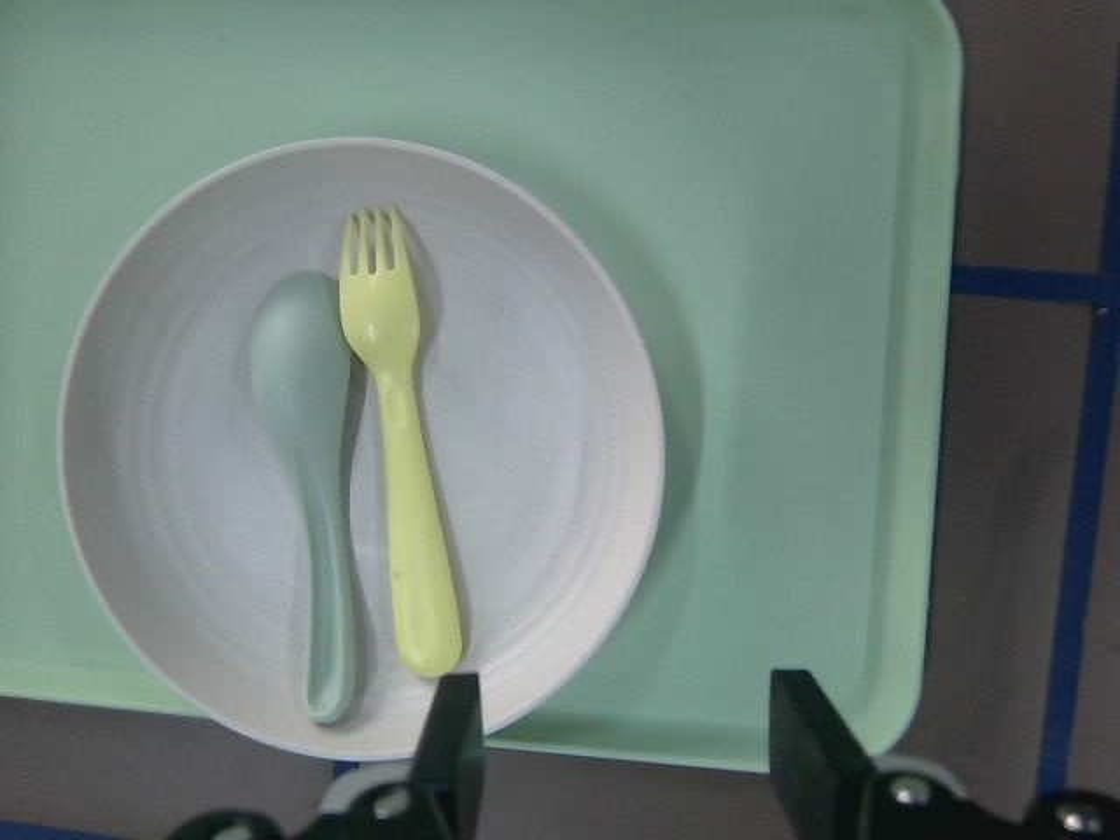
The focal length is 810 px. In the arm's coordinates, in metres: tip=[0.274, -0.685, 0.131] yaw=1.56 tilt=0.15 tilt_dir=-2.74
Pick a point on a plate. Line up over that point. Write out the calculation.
Plate: pixel (534, 375)
Spot straight below the gripper: (624, 614)
Error right in the image ≈ -0.029 m
Error up in the image ≈ 0.079 m
Image right, in the arm's axes = (cos(yaw), sin(yaw)) = (cos(1.56), sin(1.56)) = (0.011, 1.000)
Image up, in the arm's axes = (-sin(yaw), cos(yaw)) = (-1.000, 0.011)
Move = error right × image right + error up × image up = -0.029 × (0.011, 1.000) + 0.079 × (-1.000, 0.011) = (-0.079, -0.028) m
Goal = tip + move = (0.274, -0.685) + (-0.079, -0.028) = (0.195, -0.713) m
Distance to move = √((-0.079)² + (-0.028)²) = 0.084 m
Lined up before moving (within 0.02 m)? 0.084 ≥ 0.02, so no
